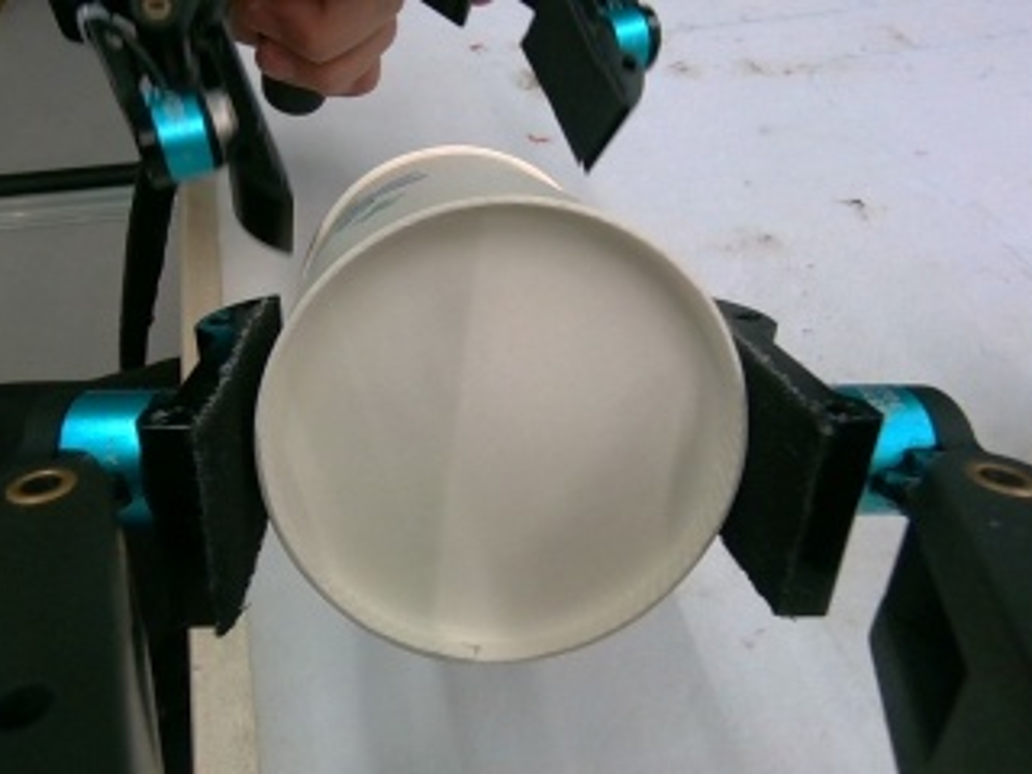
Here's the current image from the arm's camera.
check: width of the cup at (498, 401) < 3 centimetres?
no
